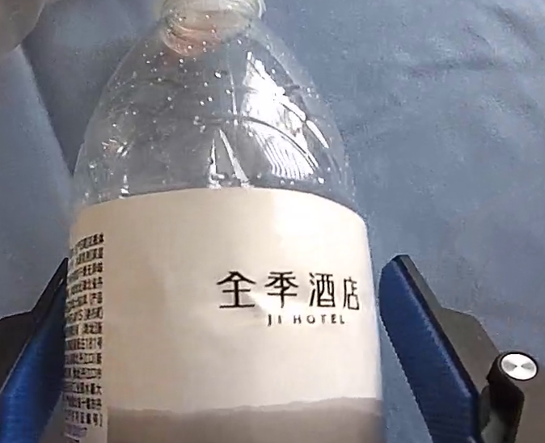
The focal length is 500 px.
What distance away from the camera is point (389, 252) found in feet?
0.47

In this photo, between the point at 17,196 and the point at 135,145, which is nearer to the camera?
the point at 135,145

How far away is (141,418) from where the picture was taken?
7.2cm

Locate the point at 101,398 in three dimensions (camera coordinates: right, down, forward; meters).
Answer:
(-0.028, 0.030, 0.076)

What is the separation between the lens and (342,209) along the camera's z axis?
9.5 cm

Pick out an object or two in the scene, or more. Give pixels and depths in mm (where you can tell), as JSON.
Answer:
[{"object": "blue tablecloth", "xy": [476, 95], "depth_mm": 162}, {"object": "clear water bottle", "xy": [225, 225]}]

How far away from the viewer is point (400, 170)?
0.491ft

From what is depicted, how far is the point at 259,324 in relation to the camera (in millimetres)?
78

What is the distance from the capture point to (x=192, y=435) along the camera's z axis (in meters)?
0.07

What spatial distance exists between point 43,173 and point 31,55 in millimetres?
44

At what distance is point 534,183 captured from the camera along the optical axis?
15.6 centimetres

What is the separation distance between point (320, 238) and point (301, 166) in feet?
0.05

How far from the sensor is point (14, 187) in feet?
0.43

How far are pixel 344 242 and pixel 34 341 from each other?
0.200 feet

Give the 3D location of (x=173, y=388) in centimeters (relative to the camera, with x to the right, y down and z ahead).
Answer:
(-1.5, 2.6, 7.3)

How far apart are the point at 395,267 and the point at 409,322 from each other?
1.5 cm

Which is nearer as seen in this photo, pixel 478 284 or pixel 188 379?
pixel 188 379

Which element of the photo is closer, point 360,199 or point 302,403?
point 302,403
